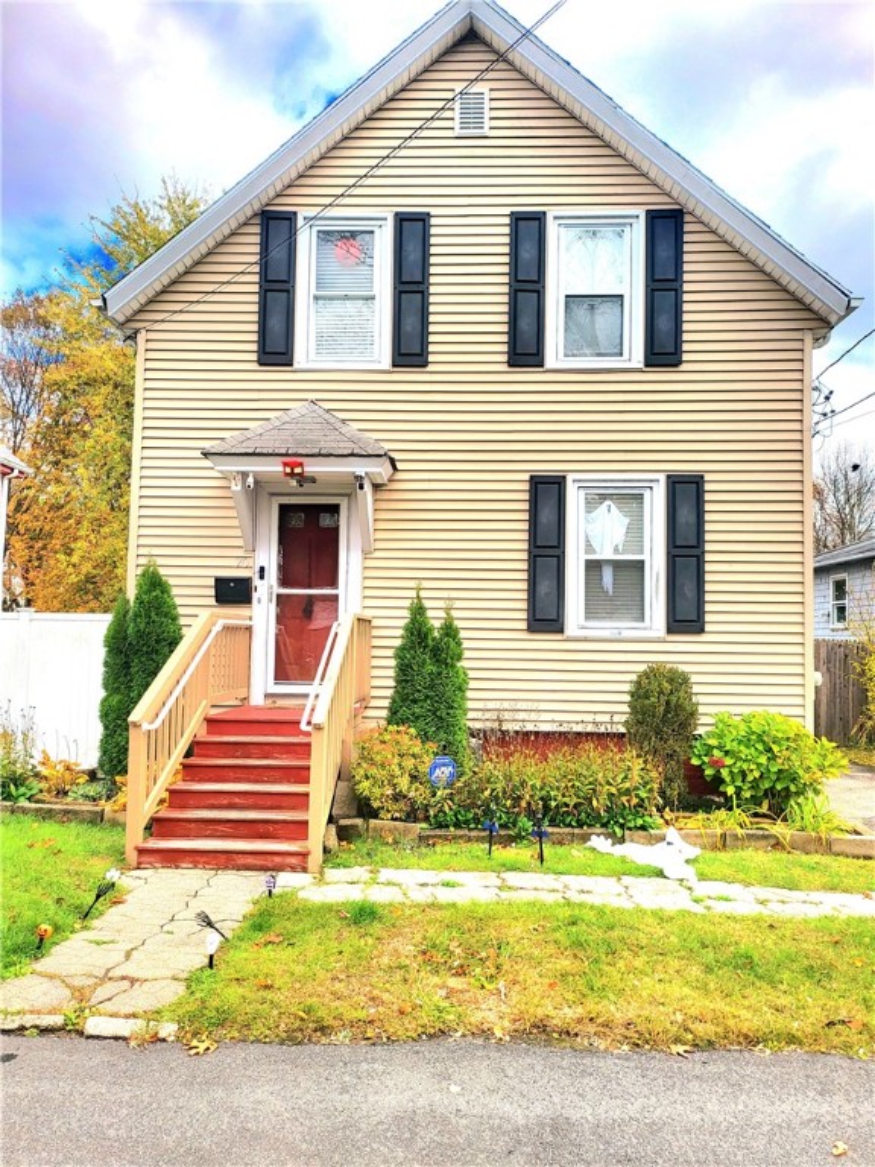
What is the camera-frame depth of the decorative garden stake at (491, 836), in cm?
615.2
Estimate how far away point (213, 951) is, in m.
4.105
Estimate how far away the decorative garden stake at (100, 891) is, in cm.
480.2
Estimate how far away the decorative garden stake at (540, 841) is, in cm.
555.0
